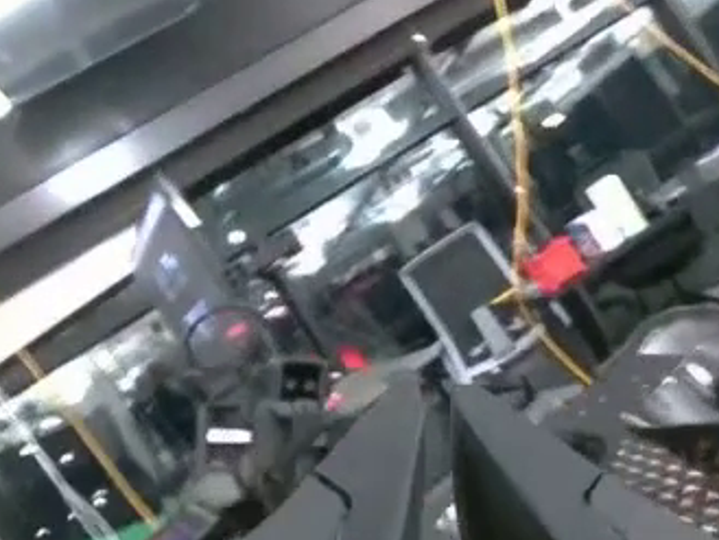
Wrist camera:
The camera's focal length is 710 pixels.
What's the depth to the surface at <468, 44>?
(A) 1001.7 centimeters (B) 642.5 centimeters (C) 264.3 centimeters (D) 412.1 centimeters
D
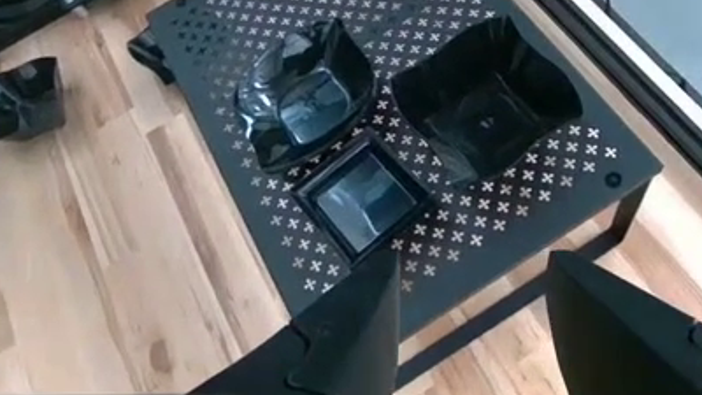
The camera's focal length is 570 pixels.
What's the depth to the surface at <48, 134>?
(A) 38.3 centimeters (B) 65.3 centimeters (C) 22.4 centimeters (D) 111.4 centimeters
B
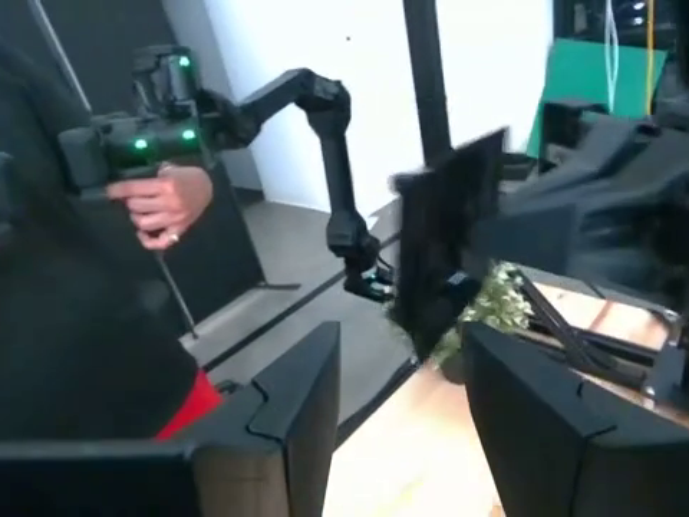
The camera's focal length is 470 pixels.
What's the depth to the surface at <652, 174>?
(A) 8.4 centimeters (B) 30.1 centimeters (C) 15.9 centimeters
C
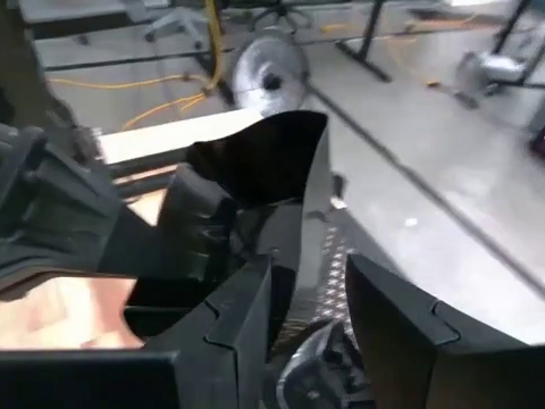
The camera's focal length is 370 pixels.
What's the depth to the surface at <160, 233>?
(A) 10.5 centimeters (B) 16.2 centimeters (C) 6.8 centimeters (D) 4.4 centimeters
B
